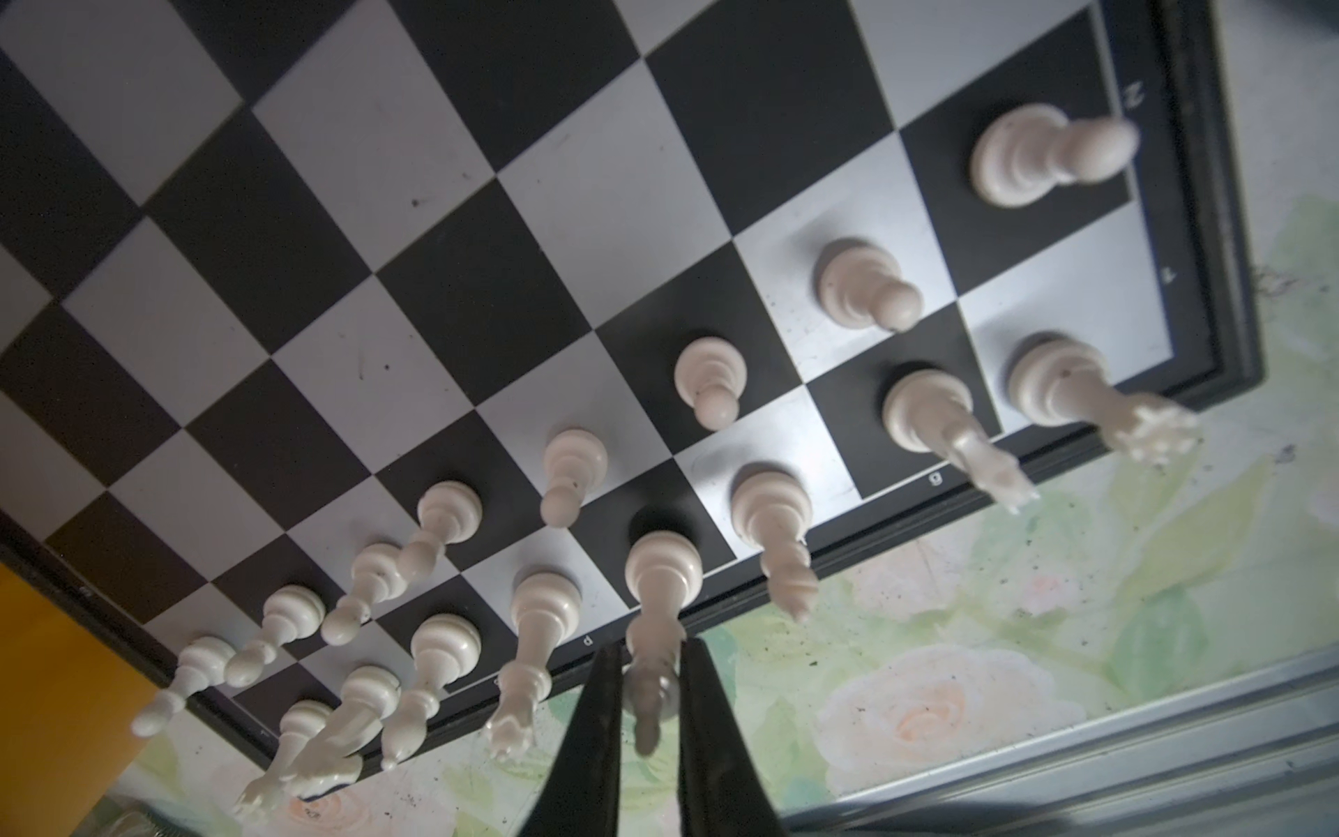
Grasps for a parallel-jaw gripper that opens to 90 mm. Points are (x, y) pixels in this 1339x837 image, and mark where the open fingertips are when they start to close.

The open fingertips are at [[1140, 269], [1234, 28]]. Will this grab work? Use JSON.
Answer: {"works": false, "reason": "misses"}

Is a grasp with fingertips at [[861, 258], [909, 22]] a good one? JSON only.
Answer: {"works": false, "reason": "misses"}

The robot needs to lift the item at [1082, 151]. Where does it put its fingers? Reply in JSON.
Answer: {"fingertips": [[908, 224], [1166, 92]]}

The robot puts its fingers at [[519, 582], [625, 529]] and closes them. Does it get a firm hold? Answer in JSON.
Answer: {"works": false, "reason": "misses"}

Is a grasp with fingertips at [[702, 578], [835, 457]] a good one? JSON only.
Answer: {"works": true}

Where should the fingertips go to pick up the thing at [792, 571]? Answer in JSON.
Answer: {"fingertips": [[671, 554], [877, 478]]}

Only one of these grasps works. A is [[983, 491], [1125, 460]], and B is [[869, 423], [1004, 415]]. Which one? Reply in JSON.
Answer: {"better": "B", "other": "misses"}

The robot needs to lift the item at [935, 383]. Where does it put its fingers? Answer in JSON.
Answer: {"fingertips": [[872, 409], [997, 432]]}

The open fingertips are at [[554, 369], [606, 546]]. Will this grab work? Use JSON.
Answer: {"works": true}

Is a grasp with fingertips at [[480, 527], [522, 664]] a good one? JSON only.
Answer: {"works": false, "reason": "misses"}

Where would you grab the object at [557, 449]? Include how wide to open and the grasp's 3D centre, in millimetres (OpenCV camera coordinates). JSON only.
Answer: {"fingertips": [[509, 404], [635, 525]], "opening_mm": 42, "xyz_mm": [-19, 15, 115]}

